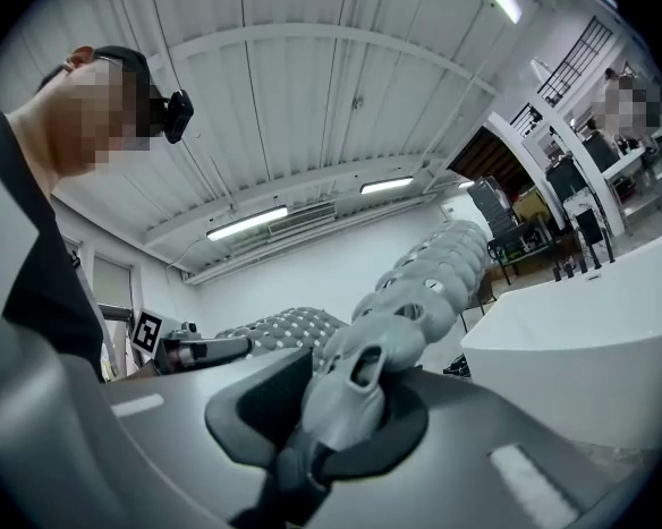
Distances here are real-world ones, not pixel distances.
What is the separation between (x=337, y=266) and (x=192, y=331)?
3.291 meters

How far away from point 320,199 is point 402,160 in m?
1.577

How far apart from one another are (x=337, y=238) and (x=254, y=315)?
2.295m

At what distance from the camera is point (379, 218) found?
3.915 meters

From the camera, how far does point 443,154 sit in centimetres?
281.2

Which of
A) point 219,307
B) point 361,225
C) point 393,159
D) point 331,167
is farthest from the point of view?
point 361,225

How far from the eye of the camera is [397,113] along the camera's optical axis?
5.607ft

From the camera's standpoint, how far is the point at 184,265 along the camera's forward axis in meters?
2.462

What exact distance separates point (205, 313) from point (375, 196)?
4194mm

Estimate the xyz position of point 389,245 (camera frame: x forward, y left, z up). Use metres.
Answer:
(3.822, -1.338, 0.441)

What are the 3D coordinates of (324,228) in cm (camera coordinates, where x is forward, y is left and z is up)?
(321.1, 11.6, 69.1)

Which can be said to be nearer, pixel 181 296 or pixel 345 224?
pixel 181 296

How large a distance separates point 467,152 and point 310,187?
3.435 m

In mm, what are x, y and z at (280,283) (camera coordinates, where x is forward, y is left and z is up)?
(3202, 970, -372)

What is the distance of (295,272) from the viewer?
3314 mm

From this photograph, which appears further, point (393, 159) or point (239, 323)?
point (239, 323)

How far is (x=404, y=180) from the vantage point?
2.746 metres

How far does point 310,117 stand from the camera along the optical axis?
4.644 ft

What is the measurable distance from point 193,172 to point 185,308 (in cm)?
220.4

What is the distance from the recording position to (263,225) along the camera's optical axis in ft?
9.167

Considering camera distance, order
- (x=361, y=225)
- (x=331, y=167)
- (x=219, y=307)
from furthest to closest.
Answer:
(x=361, y=225), (x=219, y=307), (x=331, y=167)

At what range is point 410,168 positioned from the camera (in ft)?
9.463

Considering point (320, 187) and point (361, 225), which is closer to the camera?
point (320, 187)
